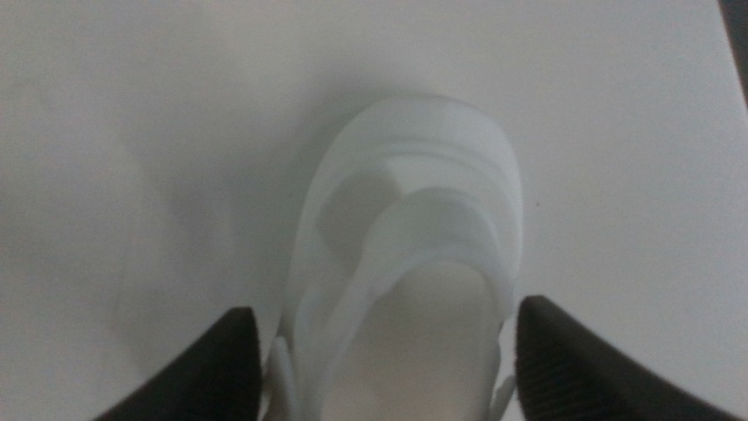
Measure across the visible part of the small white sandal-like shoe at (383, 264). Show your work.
True span ≈ 5.6 cm
Endpoints: (295, 245), (512, 293)
Apparent span = √((512 - 295)² + (293 - 245)²) = 222 px
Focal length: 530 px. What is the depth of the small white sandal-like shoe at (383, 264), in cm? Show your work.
Distance = focal length · true span / apparent span = 530 · 5.6 / 222 = 13.4 cm
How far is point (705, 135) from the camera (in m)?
0.124
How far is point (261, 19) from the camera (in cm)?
11.8
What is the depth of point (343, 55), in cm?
12.0
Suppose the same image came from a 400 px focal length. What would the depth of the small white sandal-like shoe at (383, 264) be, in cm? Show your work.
Distance = focal length · true span / apparent span = 400 · 5.6 / 222 = 10.1 cm
